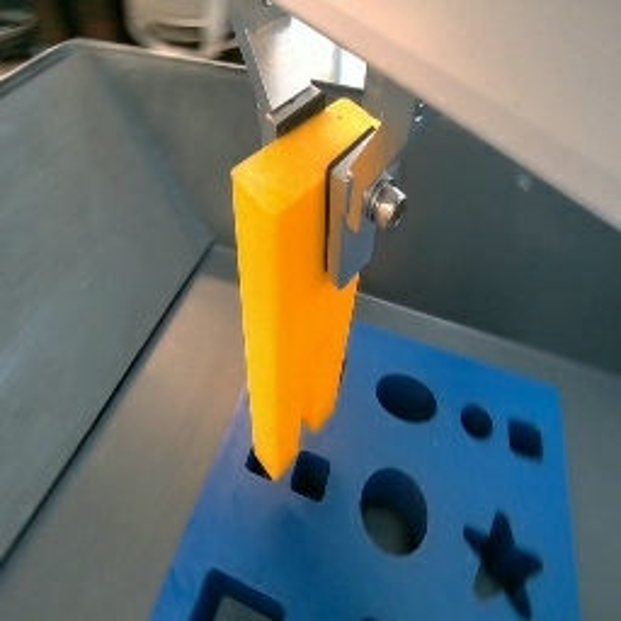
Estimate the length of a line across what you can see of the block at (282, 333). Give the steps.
True size: about 15.8 cm
Endpoints: (267, 471), (307, 121)
Size in pixels = sqrt((307 - 267)^2 + (471 - 121)^2) = 352 px
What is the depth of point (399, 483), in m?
0.26
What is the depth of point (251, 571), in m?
0.23
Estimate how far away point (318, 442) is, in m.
0.27
